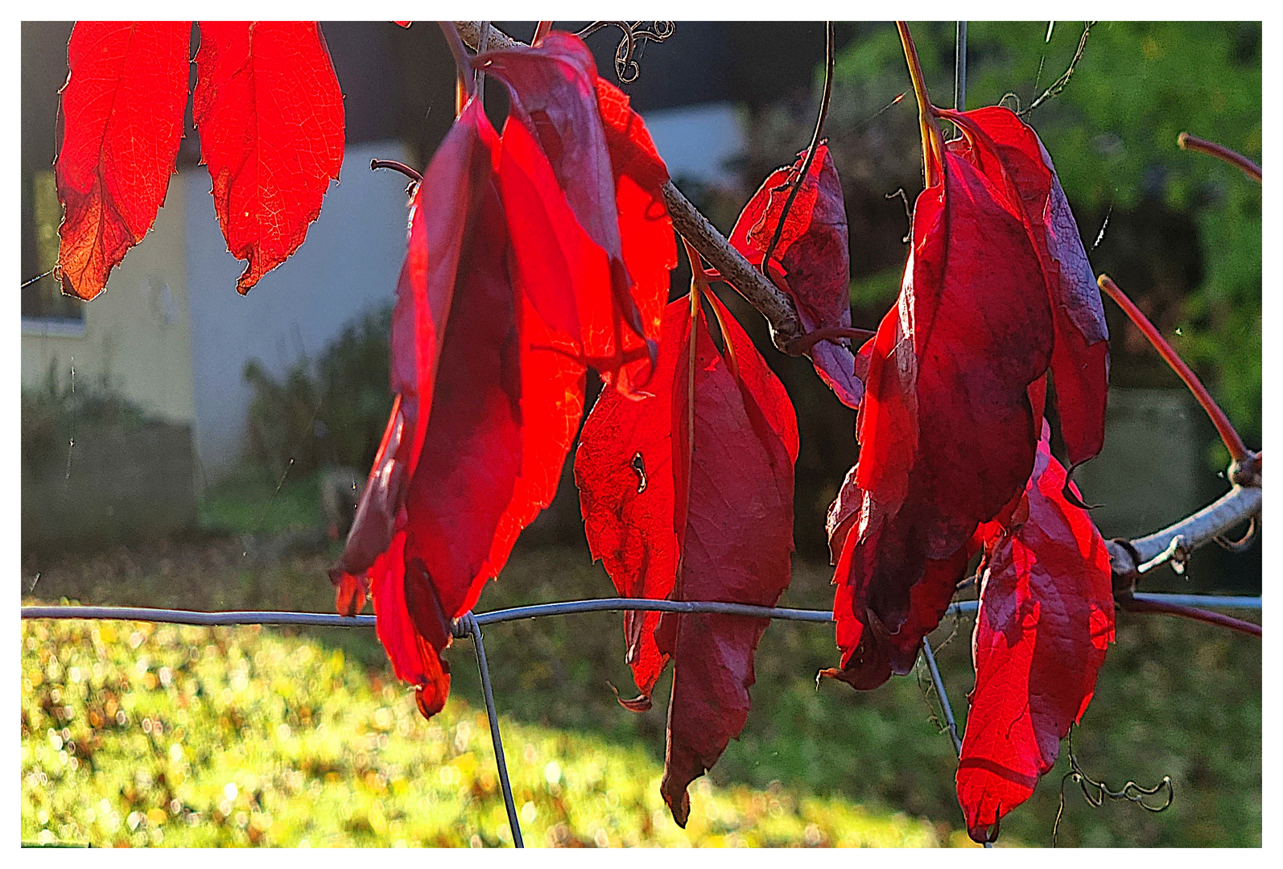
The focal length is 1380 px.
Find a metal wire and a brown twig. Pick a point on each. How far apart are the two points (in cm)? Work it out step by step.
Metal wire: pixel (516, 609), depth ≈ 37.6 cm
Brown twig: pixel (701, 236), depth ≈ 29.4 cm
Offset in the image plane ≈ 10.1 cm
Depth offset = 37.6 − 29.4 = 8.2 cm
Distance = √(offset in the image plane² + depth offset²) = √(10.1² + 8.2²) = 13.0 cm
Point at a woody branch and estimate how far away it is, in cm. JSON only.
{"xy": [788, 328], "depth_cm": 32.5}
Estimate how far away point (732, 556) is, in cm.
30.6
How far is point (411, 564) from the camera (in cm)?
21.9
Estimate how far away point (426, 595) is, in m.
0.220
